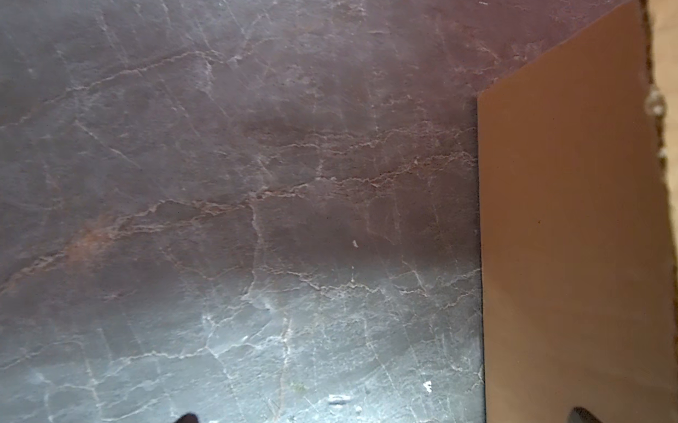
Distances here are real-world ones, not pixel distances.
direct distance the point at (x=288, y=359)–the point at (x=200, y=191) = 0.080 m
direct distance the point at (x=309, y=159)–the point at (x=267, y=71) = 0.043 m
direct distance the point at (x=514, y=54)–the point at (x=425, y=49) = 0.064 m
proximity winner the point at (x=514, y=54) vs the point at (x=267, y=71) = the point at (x=267, y=71)
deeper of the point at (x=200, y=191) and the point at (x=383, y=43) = the point at (x=383, y=43)
